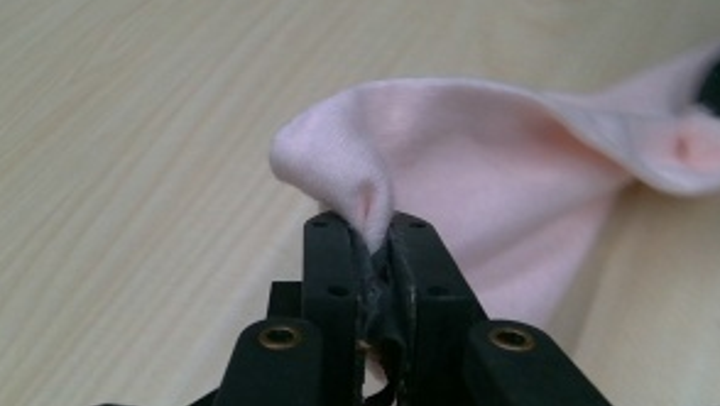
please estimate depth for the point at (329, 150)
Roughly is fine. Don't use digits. Twelve centimetres
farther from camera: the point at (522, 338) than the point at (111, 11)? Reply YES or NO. NO
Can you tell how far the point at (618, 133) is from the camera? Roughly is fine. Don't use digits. Fourteen centimetres
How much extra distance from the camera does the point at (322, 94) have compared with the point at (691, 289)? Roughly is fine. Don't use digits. Seven centimetres
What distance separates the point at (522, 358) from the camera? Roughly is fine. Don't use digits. Seven centimetres
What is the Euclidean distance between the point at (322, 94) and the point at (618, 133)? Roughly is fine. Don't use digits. Twelve centimetres
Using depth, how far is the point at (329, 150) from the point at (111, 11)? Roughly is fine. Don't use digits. Twenty-four centimetres
